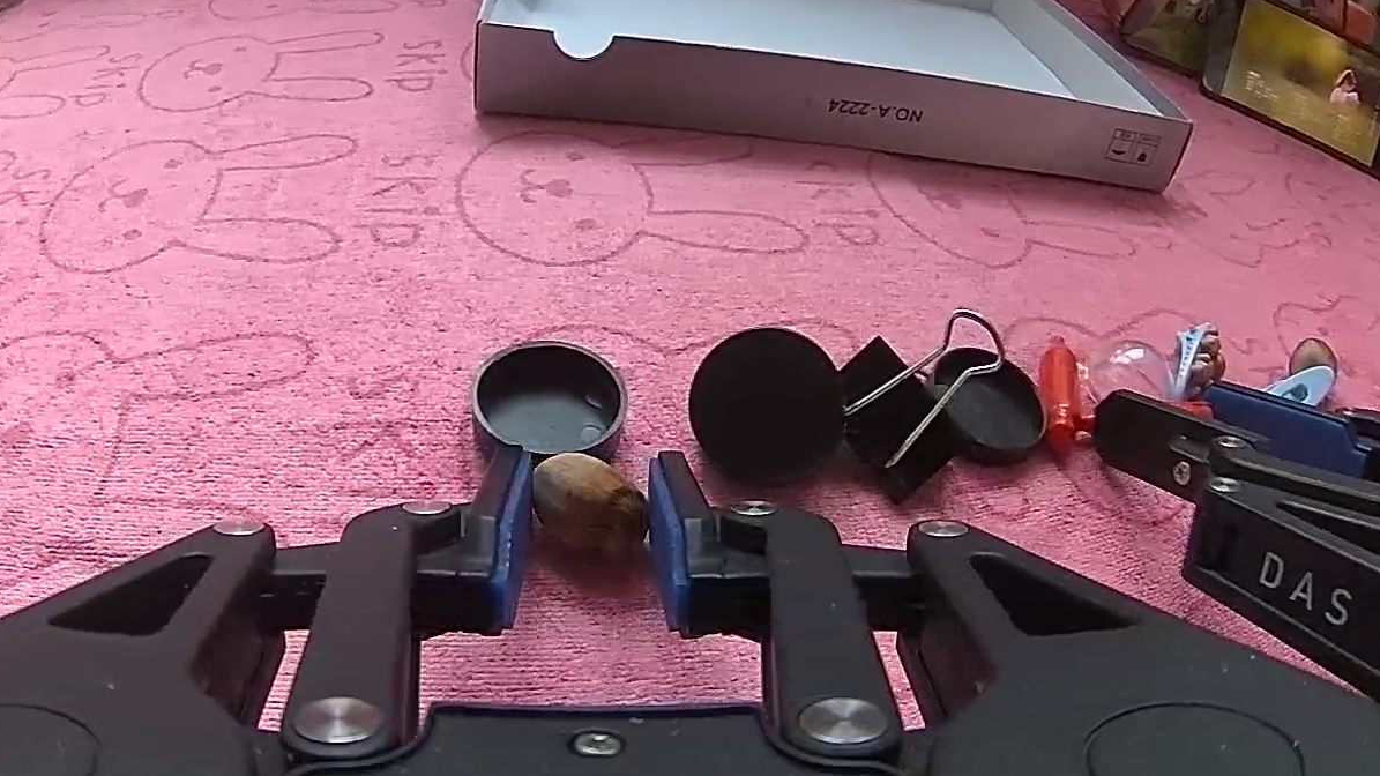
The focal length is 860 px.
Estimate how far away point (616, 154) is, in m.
0.30
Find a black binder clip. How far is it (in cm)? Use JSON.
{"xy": [904, 418], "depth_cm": 18.2}
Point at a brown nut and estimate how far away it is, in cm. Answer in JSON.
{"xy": [589, 517], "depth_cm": 15.5}
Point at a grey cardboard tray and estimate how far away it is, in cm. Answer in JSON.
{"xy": [1005, 136], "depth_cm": 31.1}
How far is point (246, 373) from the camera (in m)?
0.20
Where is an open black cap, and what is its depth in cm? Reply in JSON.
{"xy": [547, 411], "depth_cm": 18.9}
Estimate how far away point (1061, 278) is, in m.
0.26
